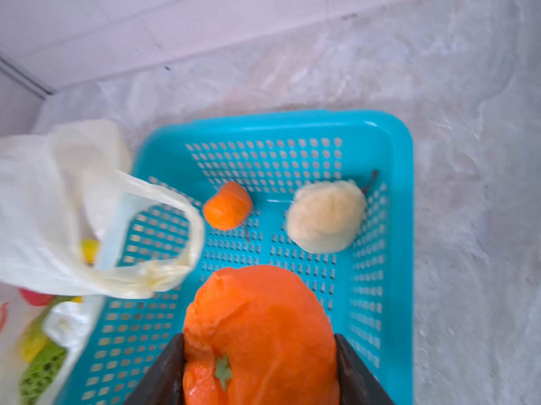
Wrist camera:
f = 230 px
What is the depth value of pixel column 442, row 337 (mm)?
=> 206 millimetres from the camera.
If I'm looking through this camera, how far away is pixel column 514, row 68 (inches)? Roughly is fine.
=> It's 11 inches away.
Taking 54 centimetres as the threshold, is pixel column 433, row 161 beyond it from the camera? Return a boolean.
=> False
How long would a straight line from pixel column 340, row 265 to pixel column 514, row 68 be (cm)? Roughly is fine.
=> roughly 28 centimetres
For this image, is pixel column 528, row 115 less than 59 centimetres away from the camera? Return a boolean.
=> True
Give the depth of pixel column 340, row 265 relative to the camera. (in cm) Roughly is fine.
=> Somewhere near 24 centimetres.
